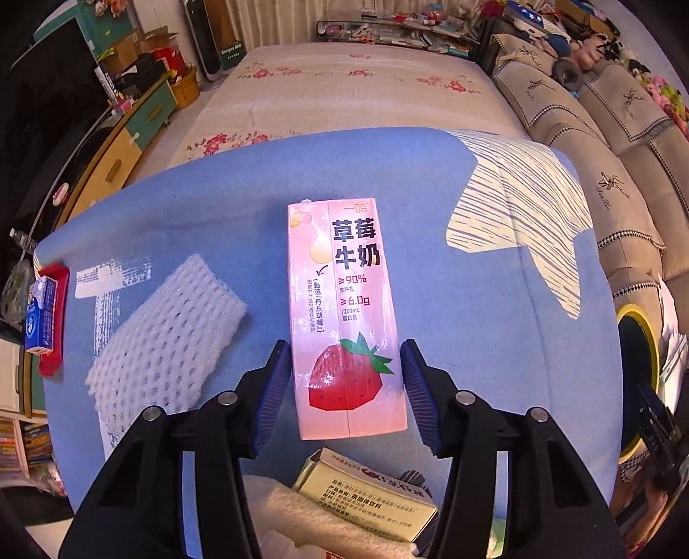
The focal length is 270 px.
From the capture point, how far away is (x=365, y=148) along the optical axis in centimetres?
17.6

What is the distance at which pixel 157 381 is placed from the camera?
12.5cm

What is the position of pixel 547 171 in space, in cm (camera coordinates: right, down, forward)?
(19.7, -10.8, 18.0)

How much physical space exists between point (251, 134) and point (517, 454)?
120.1 centimetres

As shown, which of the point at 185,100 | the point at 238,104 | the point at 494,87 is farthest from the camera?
the point at 185,100

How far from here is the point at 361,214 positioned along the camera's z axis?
0.447 feet

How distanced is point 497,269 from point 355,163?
0.128m

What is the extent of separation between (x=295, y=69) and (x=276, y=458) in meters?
1.752

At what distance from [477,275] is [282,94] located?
1362 mm

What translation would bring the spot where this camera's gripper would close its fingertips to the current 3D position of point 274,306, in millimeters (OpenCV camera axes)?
(-41, -20, 28)

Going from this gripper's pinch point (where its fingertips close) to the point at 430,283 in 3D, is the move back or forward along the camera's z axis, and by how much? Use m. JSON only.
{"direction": "forward", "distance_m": 0.033}

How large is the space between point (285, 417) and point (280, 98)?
1370 mm

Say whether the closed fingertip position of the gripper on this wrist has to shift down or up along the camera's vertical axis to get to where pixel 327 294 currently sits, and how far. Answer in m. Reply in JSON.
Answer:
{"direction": "up", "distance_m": 0.030}

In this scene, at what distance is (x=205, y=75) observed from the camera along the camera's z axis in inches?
54.32

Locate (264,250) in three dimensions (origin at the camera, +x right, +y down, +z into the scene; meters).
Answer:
(-0.051, -0.022, 0.167)

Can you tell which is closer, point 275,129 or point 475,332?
point 475,332

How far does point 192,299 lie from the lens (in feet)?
0.456

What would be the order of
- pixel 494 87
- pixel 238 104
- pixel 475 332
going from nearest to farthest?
pixel 475 332 → pixel 238 104 → pixel 494 87

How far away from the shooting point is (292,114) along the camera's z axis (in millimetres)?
988

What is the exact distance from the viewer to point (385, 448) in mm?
132

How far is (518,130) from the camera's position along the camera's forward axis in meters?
1.011

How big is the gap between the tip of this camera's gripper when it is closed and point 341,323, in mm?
22

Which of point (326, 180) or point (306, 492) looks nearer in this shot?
point (306, 492)

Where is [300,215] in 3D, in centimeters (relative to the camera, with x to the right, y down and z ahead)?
(-2.2, -3.6, 13.6)

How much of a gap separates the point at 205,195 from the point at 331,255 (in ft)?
0.392

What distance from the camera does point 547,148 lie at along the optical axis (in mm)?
191

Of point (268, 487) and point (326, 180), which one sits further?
point (326, 180)
